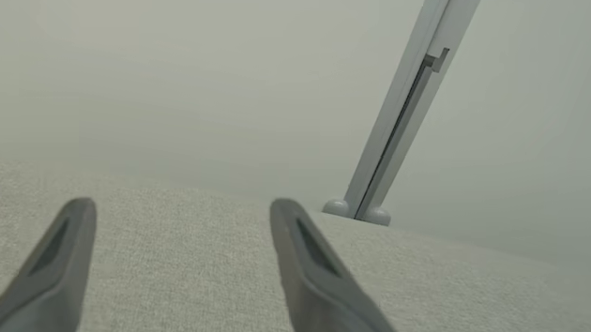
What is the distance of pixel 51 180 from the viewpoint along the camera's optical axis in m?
0.368

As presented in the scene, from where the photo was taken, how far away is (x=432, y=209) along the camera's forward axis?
0.800 metres

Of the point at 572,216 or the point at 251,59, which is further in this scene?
the point at 572,216

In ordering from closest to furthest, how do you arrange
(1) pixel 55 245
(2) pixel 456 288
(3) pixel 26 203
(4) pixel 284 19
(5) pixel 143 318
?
(1) pixel 55 245, (5) pixel 143 318, (3) pixel 26 203, (2) pixel 456 288, (4) pixel 284 19

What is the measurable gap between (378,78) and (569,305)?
1.217ft

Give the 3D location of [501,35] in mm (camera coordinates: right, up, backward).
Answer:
(267, 174, -684)

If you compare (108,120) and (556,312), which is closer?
(556,312)

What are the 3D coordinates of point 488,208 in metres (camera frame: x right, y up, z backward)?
(0.298, -0.069, -0.806)

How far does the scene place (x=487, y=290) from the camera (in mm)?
410

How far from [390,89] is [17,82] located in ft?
1.807

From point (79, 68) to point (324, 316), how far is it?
26.07 inches

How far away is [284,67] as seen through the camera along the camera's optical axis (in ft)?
2.188

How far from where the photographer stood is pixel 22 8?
586mm

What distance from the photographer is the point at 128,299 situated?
0.264 meters

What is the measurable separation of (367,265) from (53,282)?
13.27 inches

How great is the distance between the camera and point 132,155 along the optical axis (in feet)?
2.297

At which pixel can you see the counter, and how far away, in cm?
(536, 324), 38.1 cm

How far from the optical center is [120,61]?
635 mm
